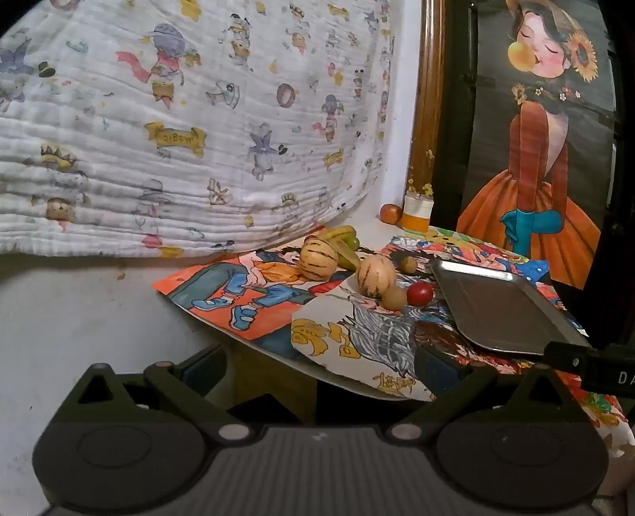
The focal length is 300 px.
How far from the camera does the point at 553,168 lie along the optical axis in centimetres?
75.6

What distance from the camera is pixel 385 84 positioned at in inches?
24.27

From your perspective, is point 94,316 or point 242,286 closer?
point 94,316

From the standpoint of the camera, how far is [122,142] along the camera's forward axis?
195 millimetres

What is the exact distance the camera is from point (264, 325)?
25.9 cm

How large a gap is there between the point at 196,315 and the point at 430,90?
2.891ft

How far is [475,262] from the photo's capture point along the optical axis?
0.55 m

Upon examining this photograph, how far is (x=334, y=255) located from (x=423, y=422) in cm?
31.0

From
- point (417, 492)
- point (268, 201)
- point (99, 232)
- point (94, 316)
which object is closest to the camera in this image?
point (417, 492)

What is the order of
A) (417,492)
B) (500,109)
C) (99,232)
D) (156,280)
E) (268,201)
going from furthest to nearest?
(500,109), (268,201), (156,280), (99,232), (417,492)

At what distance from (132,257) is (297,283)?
196mm

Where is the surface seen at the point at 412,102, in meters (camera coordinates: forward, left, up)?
(0.763, -0.284, 0.533)

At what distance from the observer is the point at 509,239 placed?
920 millimetres

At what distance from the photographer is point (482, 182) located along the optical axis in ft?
3.00

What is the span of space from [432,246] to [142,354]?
0.58m

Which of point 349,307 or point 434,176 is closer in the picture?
point 349,307

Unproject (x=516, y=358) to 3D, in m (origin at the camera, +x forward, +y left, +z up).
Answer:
(0.250, -0.205, -0.086)

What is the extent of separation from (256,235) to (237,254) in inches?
1.42

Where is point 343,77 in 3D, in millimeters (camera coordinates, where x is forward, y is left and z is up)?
(435, -42, 351)

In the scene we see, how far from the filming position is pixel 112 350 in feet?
0.82

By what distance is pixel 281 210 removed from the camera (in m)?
0.41

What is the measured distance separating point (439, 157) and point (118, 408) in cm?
105.4

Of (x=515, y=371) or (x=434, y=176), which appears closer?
(x=515, y=371)
